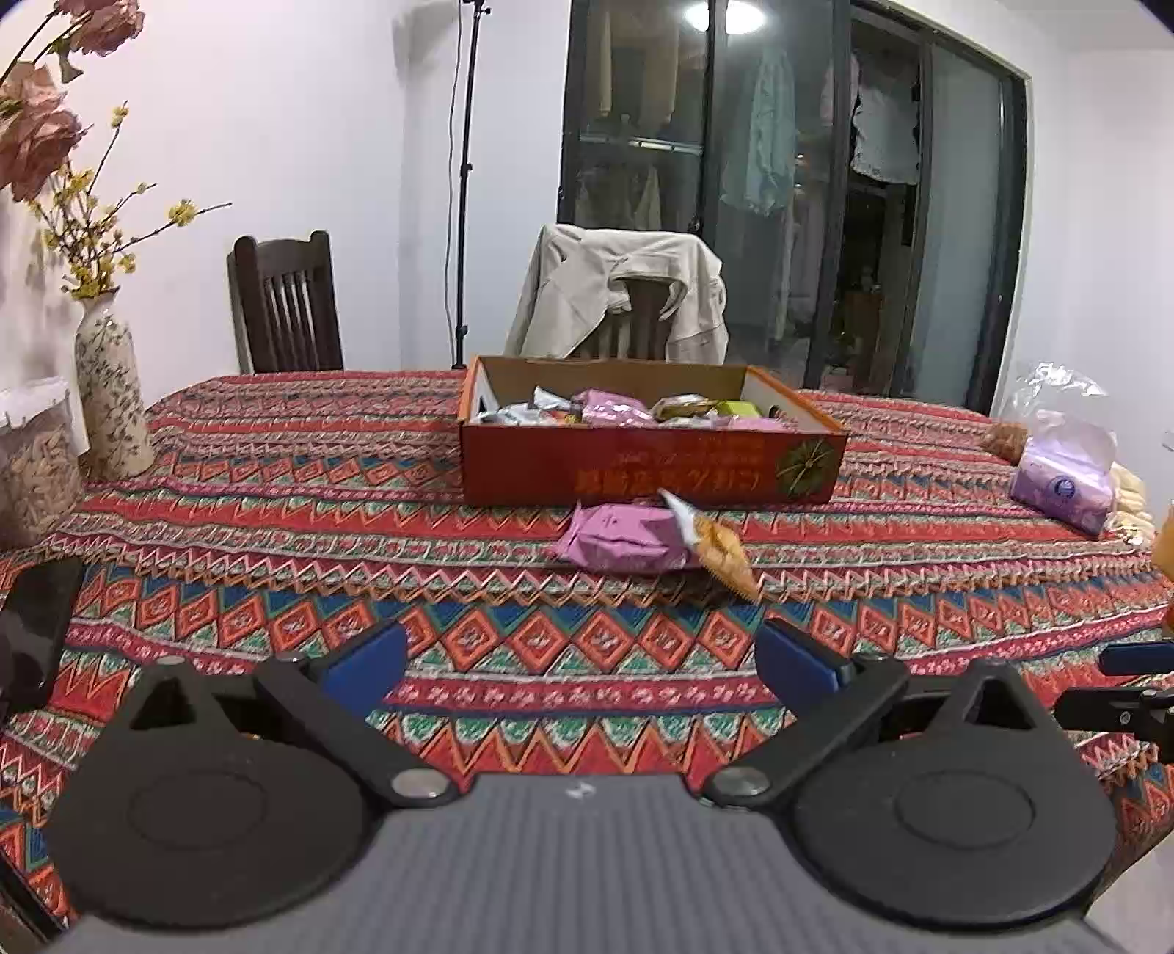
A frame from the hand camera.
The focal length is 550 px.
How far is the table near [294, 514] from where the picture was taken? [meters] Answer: 0.385 meters, roughly.
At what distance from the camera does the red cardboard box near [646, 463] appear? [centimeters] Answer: 41.8 centimeters or so.
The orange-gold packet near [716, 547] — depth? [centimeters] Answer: It's roughly 32.9 centimeters from the lens.
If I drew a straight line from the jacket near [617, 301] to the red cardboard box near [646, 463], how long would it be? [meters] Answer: Roughly 1.061 meters.
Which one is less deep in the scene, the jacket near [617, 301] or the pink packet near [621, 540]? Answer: The pink packet, it seems.
